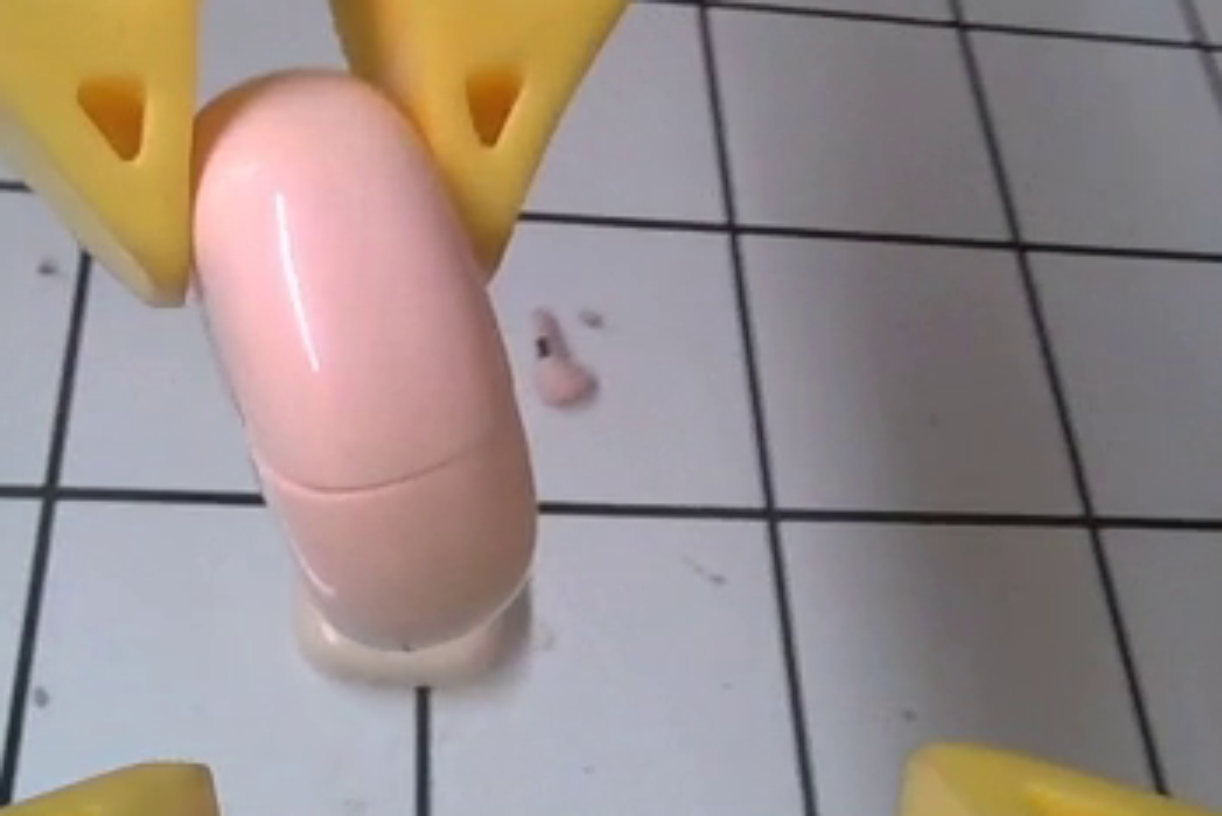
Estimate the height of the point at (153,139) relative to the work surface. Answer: 27.3 centimetres
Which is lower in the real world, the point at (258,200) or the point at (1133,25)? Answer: The point at (1133,25)
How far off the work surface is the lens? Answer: 35.5 centimetres
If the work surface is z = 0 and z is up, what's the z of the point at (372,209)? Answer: 27.5 centimetres
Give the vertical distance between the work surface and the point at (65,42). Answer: 27.7 centimetres
